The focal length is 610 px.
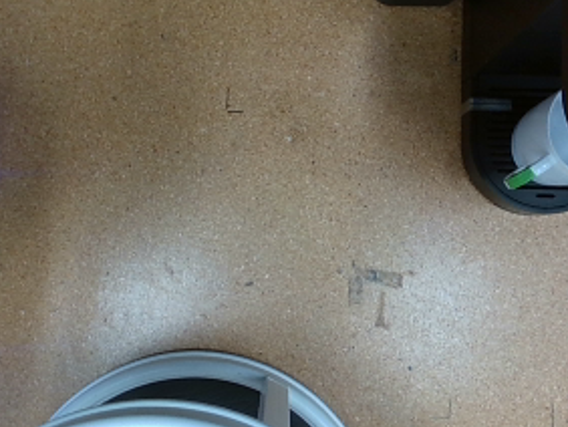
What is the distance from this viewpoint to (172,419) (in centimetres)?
33.0

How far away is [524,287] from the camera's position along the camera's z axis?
512 mm

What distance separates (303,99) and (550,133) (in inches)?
7.84

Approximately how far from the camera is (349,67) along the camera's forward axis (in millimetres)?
522

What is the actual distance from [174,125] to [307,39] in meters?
0.134

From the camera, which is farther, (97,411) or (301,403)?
(301,403)

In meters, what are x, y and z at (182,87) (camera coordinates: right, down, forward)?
(-0.086, -0.107, 0.524)

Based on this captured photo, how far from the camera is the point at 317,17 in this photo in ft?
1.720

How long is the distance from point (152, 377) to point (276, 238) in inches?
5.82

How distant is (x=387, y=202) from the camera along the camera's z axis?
51.7 cm

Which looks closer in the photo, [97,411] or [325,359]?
[97,411]

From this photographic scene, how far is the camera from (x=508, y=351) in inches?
20.10

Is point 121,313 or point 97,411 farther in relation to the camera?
point 121,313

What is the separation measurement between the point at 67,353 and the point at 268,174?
224 millimetres

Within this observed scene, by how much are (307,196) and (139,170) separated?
0.143 meters

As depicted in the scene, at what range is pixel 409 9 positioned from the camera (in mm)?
523

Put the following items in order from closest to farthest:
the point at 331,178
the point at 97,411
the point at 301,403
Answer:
the point at 97,411 < the point at 301,403 < the point at 331,178

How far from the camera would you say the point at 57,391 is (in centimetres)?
51.5

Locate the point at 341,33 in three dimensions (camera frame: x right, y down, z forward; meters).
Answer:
(0.049, -0.152, 0.523)

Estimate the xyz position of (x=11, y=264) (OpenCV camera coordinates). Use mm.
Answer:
(-228, 43, 520)

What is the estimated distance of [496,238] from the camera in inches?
20.25

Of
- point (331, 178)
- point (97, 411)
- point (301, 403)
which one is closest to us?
point (97, 411)

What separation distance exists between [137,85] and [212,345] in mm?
228
